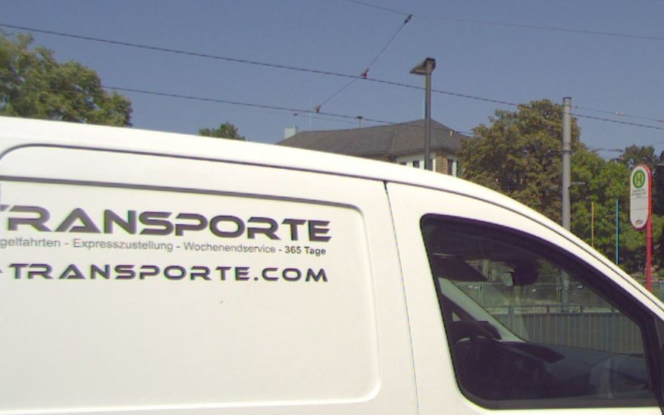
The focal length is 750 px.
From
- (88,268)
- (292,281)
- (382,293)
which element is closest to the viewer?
(88,268)

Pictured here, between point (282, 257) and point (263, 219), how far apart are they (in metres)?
0.15

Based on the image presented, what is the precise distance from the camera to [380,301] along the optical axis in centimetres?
187

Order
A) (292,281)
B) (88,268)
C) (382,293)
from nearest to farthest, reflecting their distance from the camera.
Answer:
(88,268), (292,281), (382,293)

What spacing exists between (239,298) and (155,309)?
19 cm

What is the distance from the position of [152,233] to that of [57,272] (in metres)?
0.20

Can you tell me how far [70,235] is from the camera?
174cm

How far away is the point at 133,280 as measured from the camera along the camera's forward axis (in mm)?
1719

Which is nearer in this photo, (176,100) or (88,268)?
(88,268)

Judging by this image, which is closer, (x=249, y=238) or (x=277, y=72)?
(x=249, y=238)

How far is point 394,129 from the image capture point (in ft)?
6.65

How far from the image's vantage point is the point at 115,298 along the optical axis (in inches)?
66.1

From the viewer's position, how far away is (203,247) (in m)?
1.83

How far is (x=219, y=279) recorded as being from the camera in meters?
1.78

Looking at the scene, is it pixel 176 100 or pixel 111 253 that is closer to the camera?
pixel 111 253

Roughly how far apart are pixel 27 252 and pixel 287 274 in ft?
1.74

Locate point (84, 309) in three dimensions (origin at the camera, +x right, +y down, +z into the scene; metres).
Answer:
(-0.49, 0.20, 1.64)

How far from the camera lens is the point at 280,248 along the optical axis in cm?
185

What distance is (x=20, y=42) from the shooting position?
1.81m

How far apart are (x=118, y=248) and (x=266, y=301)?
0.33 metres

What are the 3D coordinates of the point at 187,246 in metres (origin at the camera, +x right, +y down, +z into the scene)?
(-0.33, 0.09, 1.87)

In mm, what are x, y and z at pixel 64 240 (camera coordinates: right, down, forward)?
(-546, 73, 1716)

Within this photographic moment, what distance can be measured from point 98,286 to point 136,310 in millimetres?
101
